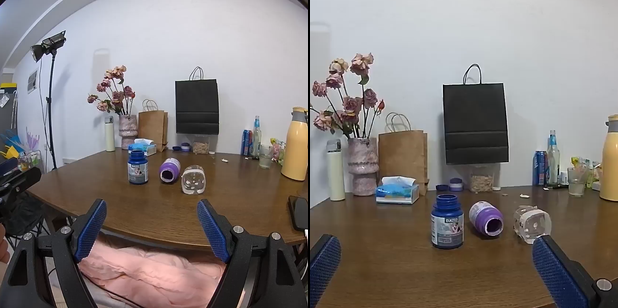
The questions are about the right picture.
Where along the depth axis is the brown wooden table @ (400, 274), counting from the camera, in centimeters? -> Approx. 33.0 cm.
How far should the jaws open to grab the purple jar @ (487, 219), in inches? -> Approx. 2.5 in.
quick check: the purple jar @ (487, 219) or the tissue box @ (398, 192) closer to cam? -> The purple jar.
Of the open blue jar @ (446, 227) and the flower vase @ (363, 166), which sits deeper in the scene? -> The flower vase.
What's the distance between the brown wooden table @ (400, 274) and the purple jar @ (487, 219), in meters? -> Approx. 0.207 m.
